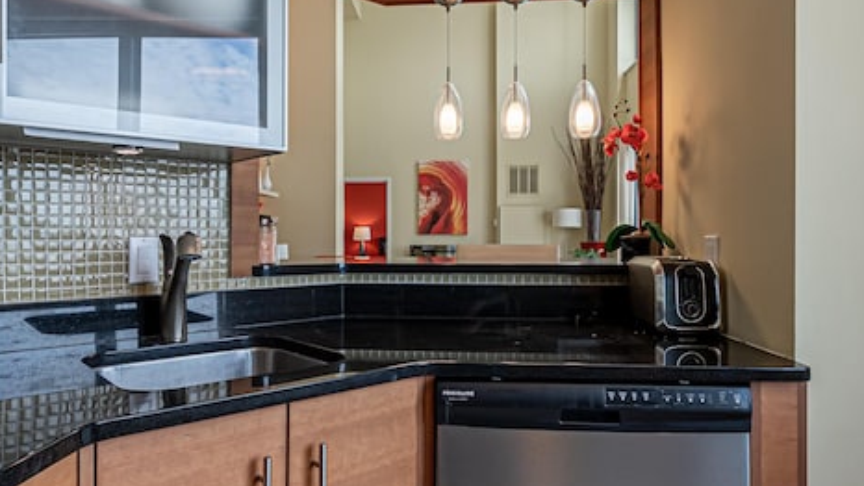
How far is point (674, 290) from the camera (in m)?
1.826
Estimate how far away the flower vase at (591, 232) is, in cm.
502.3
